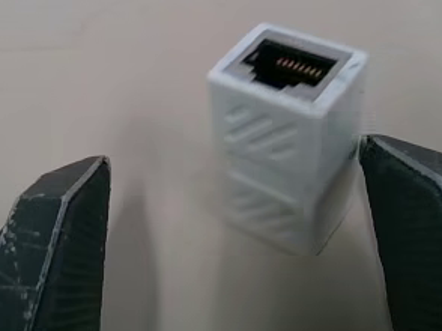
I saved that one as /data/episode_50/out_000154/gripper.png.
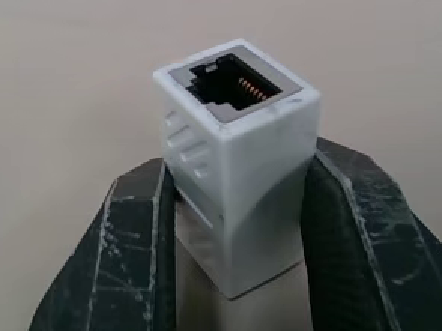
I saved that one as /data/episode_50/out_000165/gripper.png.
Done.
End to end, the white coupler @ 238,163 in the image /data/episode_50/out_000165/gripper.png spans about 0.039 m.
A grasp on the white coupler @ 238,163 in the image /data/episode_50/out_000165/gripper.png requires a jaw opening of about 0.021 m.
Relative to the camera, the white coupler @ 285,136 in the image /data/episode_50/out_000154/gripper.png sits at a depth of 0.090 m.
